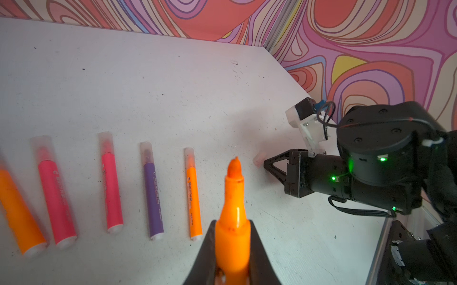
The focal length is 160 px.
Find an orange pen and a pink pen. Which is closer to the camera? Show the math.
Orange pen: pixel (232, 230), depth ≈ 6.5 cm
Pink pen: pixel (115, 221), depth ≈ 18.6 cm
Compare the depths: 6.5 < 18.6
Closer to the camera: orange pen
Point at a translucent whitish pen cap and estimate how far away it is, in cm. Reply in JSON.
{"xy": [105, 137], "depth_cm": 24.4}
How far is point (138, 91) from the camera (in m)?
0.32
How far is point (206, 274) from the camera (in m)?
0.05
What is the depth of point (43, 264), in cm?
15.5
